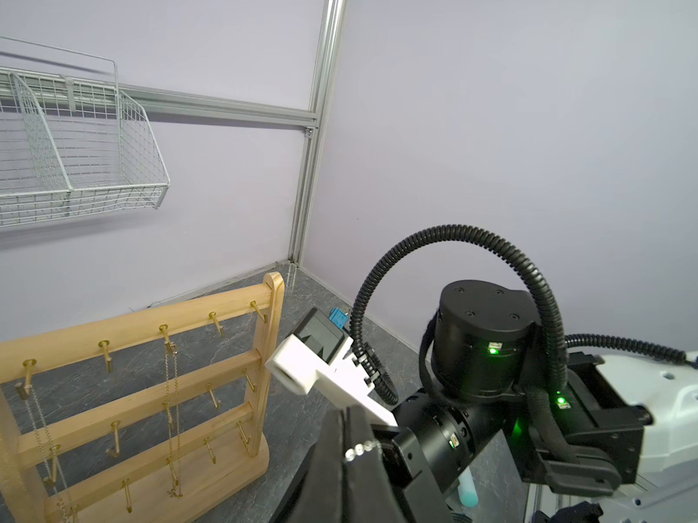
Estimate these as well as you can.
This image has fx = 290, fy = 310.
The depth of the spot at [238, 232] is 75.8 cm.
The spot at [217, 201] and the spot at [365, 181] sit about 36.4 cm from each other.
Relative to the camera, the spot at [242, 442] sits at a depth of 42.6 cm.
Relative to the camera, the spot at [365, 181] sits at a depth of 75.9 cm.
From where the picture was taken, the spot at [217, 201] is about 67.3 cm away.
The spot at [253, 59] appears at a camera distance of 59.7 cm.
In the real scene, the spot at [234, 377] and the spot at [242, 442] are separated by 15.4 cm, point to point.
